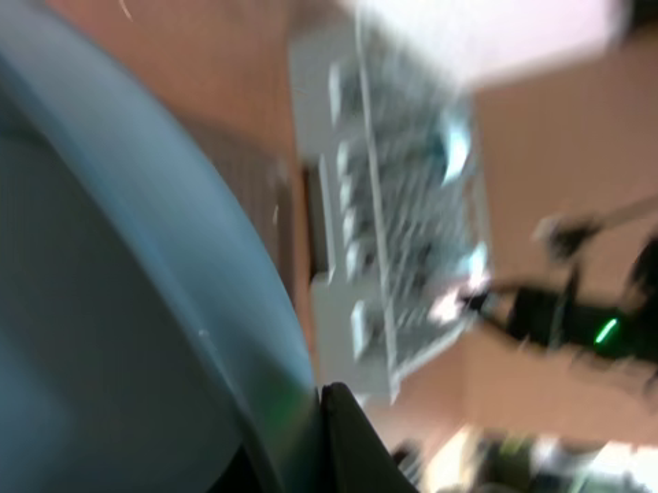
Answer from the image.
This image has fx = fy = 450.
**Let me know the depth of pixel [310, 118]. Reply in plain English.**
Estimated at 21.7 inches.

**Tell me the distance from the viewpoint to pixel [337, 185]. Reply in plain English.**
The depth is 21.1 inches.

**How far back is pixel [309, 295] relative to pixel [568, 295], as seen by the camera? Reply in plain English.**
Approximately 5.2 inches.

